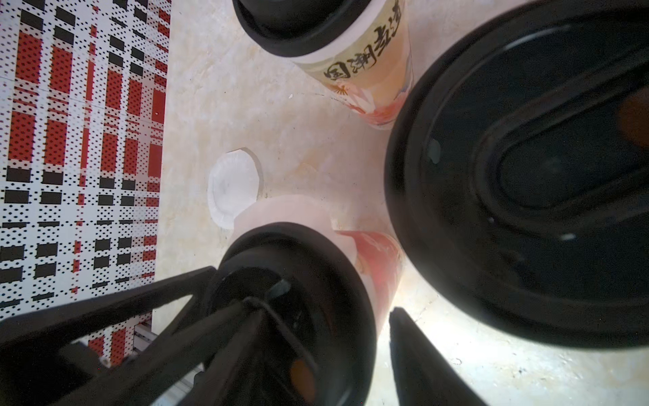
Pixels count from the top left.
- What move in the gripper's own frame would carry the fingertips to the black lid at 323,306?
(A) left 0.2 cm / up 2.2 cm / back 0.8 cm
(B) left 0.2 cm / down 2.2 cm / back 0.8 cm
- (A)
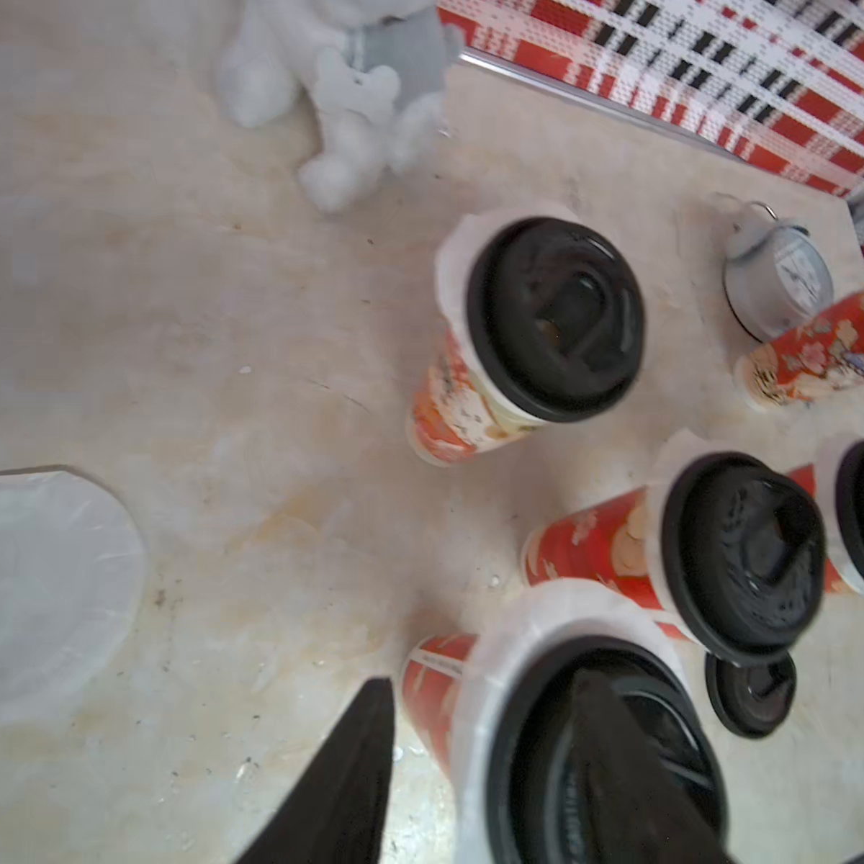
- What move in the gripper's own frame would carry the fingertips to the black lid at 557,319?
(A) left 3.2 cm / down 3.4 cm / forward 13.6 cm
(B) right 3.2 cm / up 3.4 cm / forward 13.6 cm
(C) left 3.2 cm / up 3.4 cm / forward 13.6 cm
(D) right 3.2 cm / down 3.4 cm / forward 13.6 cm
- (B)
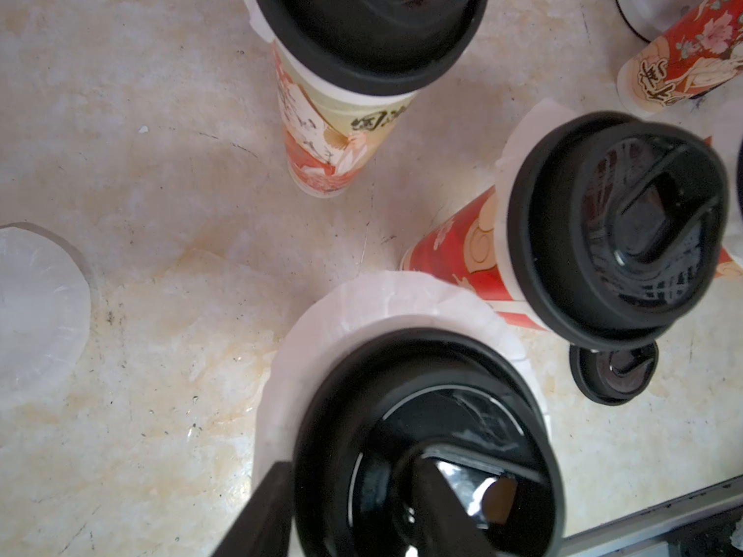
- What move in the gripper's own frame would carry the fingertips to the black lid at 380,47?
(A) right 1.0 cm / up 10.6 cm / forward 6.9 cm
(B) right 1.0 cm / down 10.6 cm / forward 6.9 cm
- (A)
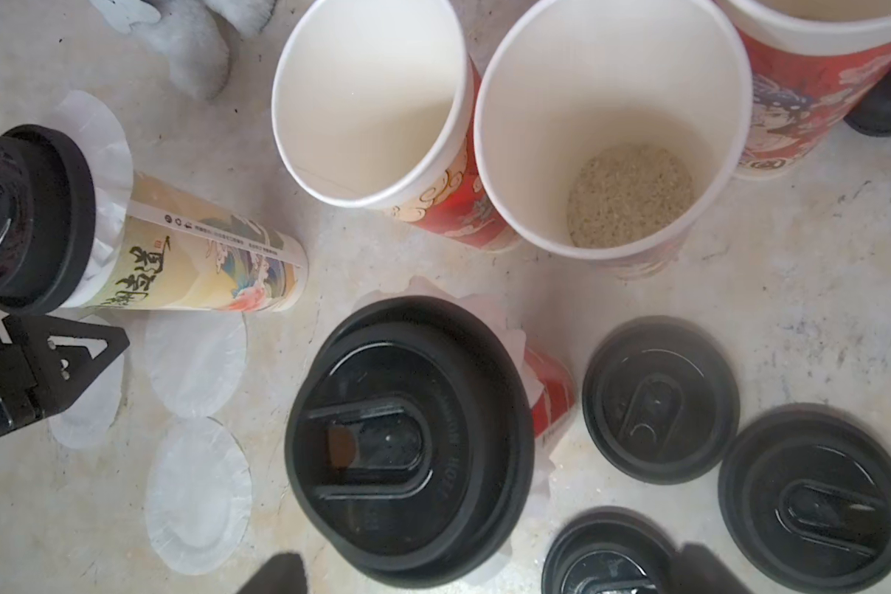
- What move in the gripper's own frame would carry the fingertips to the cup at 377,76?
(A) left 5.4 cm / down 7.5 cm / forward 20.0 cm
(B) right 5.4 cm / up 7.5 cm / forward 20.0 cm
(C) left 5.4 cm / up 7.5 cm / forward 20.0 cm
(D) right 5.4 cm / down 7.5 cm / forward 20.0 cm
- (C)
